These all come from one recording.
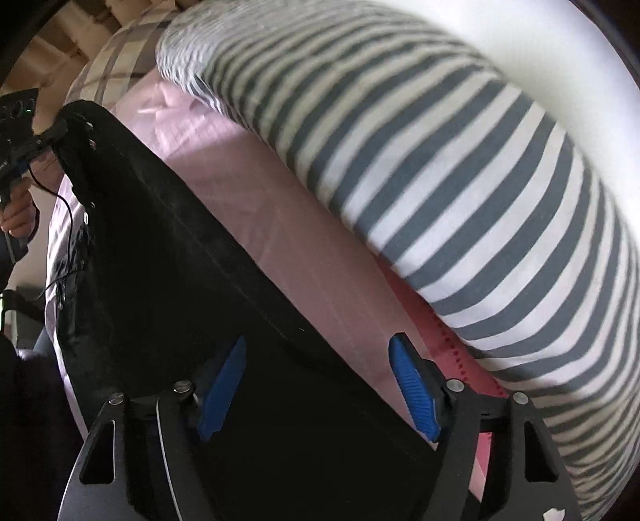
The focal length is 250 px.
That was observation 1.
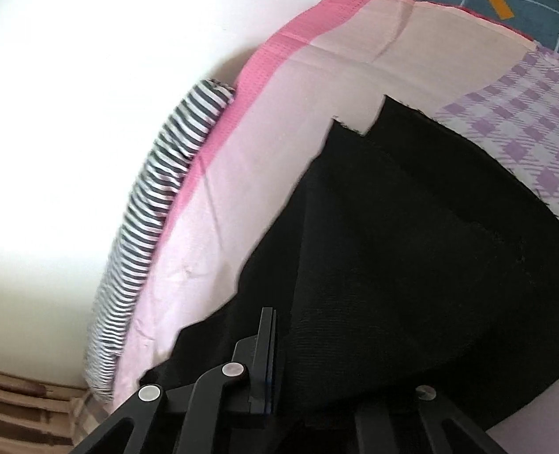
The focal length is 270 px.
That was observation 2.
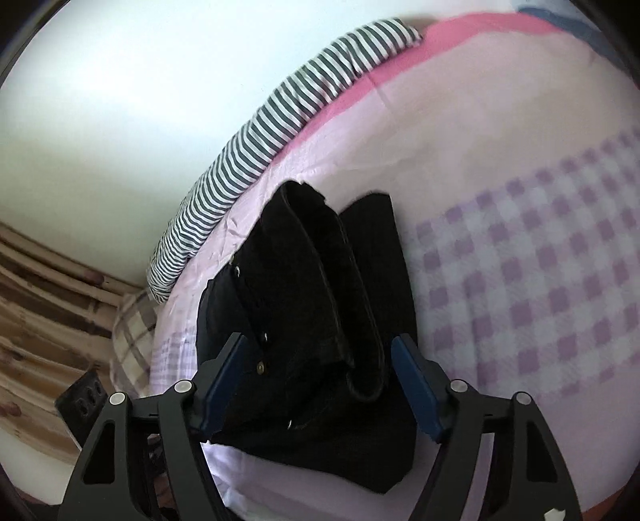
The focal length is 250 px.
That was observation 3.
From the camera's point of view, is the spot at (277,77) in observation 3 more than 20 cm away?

yes

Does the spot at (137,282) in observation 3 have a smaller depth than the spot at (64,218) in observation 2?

no

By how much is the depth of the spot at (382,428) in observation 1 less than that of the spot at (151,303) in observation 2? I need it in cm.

33.4 cm

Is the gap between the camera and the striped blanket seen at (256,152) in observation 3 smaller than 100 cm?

yes

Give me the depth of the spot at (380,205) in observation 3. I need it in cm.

roughly 17.6 cm

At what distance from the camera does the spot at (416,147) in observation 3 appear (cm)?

roughly 19.2 cm

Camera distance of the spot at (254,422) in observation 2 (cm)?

roughly 6.0 cm

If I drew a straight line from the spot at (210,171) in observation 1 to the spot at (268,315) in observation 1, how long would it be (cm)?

roughly 14.1 cm

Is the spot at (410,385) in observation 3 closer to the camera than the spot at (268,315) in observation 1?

yes

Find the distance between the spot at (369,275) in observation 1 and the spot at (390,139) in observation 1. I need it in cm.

roughly 8.2 cm

